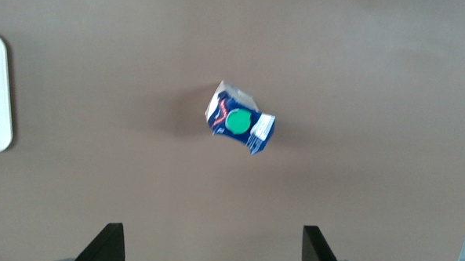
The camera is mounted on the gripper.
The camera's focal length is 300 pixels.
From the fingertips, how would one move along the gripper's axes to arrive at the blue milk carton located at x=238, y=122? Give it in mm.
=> Right by 17 millimetres, up by 29 millimetres, forward by 265 millimetres
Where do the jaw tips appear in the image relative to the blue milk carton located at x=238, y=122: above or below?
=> Below
